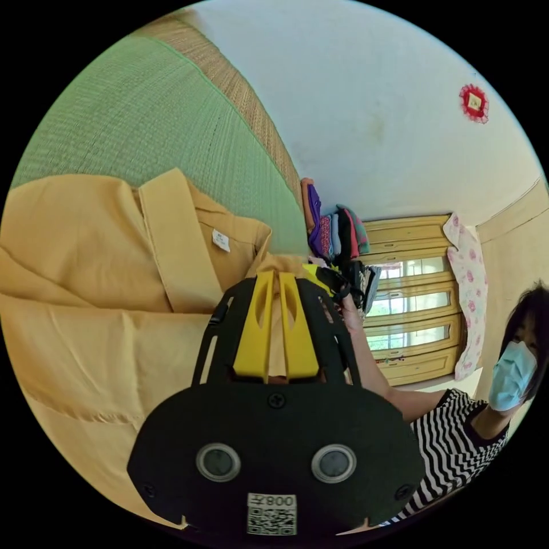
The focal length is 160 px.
How far off is the point at (320,169) from whoever took this picture? [mm] Reply in plain English.
Answer:
I'd estimate 1013 millimetres.
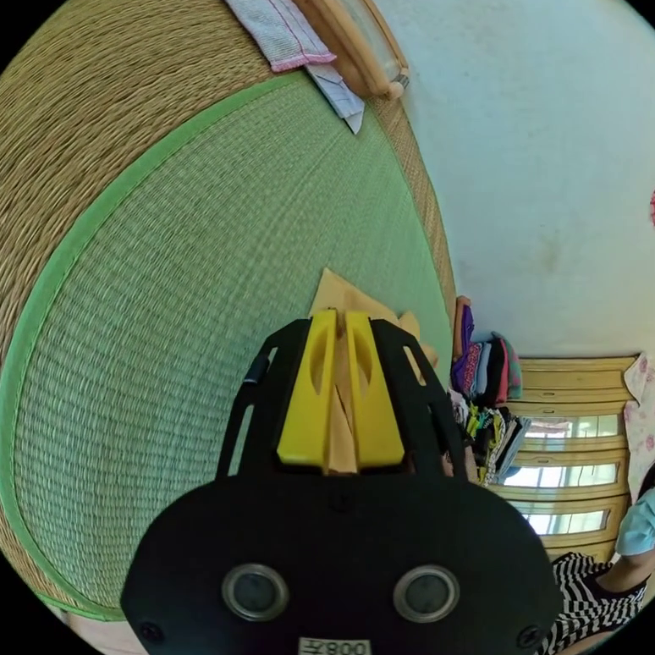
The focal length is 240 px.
How far off is the point at (377,178) from whoever took this picture? [mm] Reply in plain English.
Answer:
I'd estimate 419 millimetres.
